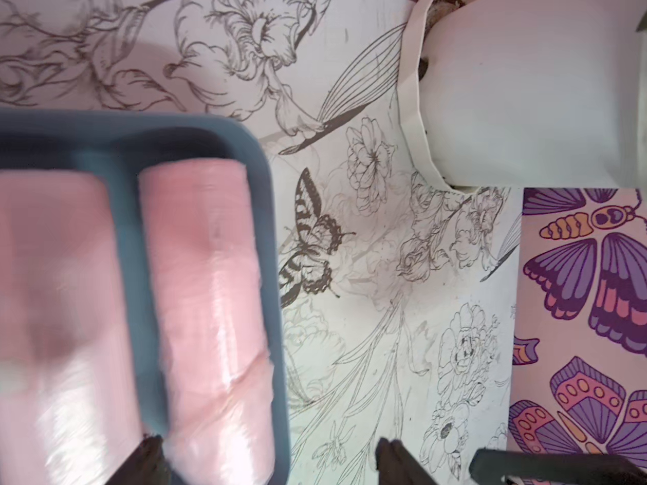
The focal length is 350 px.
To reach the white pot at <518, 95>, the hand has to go right.
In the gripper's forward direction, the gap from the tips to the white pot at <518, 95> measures 16 cm.
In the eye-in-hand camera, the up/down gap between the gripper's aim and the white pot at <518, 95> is 8 cm up.
